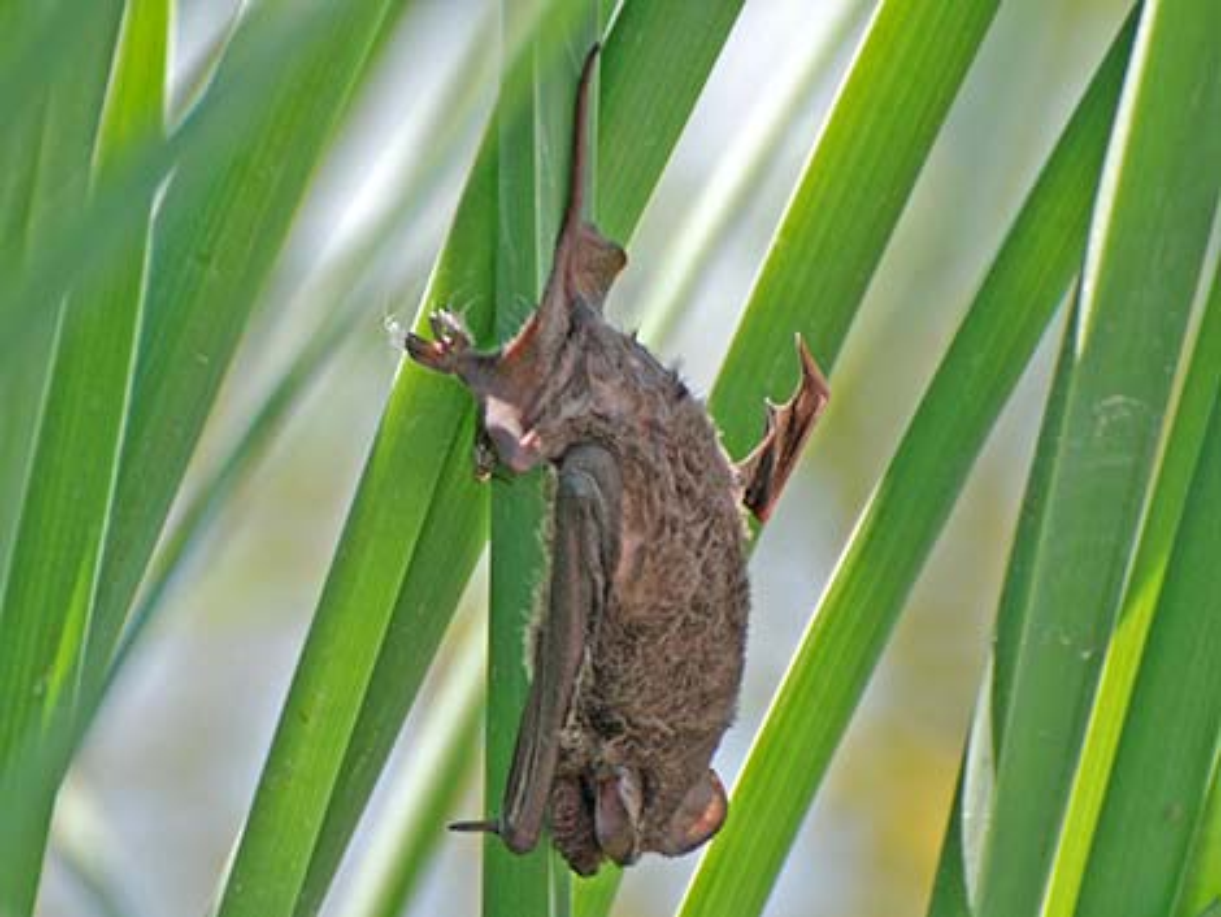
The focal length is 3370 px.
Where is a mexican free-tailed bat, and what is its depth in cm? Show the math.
Pixel: (616, 562)
Edges: (585, 63), (640, 850)
Size in pixels = √((640 - 585)² + (850 - 63)²) = 789 px
Actual size ≈ 9.0 cm
Depth = focal length × actual size / size in pixels = 3370 × 9.0 / 789 = 38.4 cm
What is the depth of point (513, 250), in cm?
35.4
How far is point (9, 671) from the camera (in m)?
0.347
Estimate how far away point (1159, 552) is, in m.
0.401
